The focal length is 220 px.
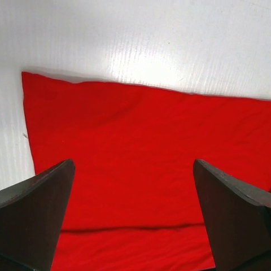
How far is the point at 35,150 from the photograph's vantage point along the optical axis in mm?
238

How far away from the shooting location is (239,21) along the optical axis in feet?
0.788

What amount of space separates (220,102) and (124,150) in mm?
135

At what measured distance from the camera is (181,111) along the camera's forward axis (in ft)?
0.872

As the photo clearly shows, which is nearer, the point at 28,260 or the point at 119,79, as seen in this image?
the point at 28,260

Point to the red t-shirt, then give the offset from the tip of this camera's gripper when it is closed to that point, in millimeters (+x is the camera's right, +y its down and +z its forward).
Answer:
(150,146), offset (22, -5, 126)

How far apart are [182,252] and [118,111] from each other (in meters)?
0.292

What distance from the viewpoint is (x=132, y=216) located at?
314 mm

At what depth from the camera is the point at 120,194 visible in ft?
0.957

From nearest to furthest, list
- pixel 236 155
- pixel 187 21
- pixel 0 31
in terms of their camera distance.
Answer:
pixel 0 31
pixel 187 21
pixel 236 155

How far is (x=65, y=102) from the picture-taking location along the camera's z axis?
224 millimetres

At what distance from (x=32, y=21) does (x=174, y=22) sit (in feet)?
0.442

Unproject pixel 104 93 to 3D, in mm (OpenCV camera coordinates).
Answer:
(-33, -45, 232)

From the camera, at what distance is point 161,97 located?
0.252 meters

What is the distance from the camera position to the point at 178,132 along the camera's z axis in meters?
0.277

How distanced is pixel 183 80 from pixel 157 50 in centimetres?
4.6

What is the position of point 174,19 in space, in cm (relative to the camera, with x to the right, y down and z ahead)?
(3.9, -11.8, 22.1)

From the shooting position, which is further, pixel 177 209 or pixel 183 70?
pixel 177 209
